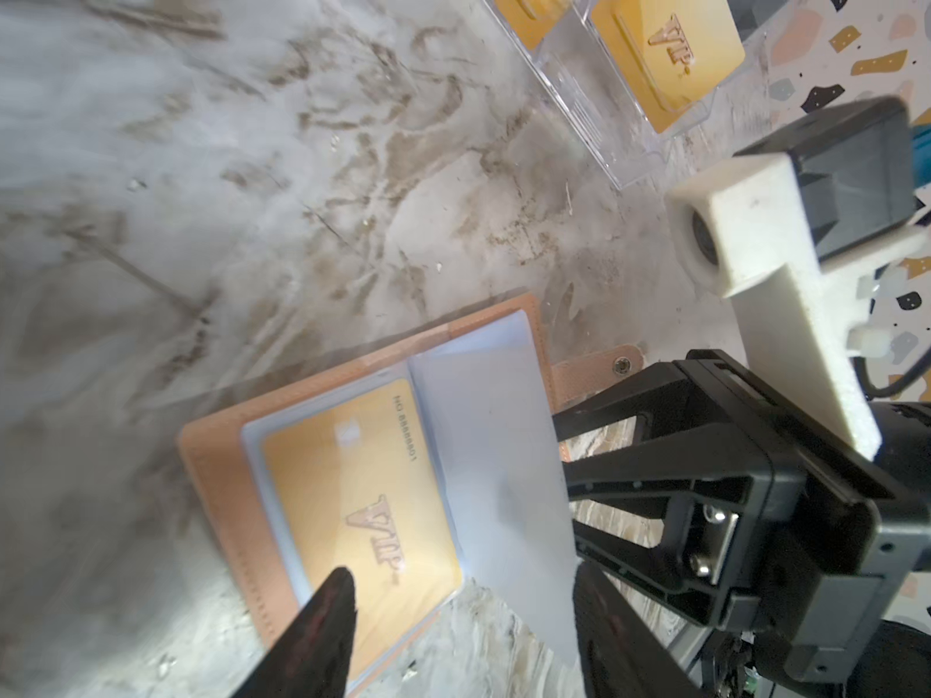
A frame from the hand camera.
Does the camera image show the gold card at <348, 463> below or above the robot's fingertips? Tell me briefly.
In the camera image, the gold card at <348, 463> is above the robot's fingertips.
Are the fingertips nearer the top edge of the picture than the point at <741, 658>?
Yes.
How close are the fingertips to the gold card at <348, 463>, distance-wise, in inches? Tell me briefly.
Something like 2.5 in.
